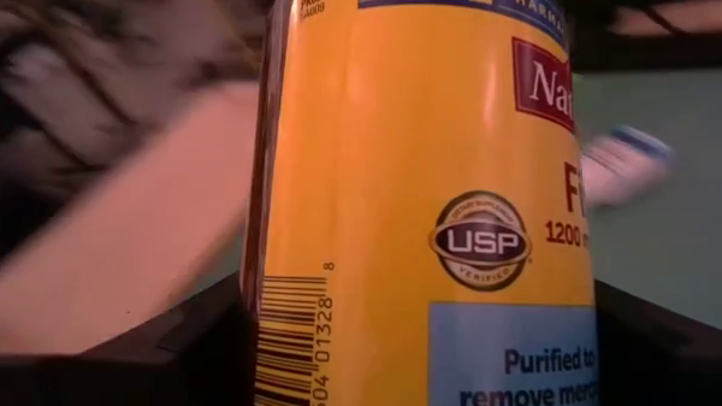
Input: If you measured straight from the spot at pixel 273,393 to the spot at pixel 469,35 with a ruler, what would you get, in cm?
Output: 6.7
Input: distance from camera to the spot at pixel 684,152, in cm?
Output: 35.9
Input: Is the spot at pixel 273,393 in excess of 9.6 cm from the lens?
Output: No
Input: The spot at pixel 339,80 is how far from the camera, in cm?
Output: 6.7
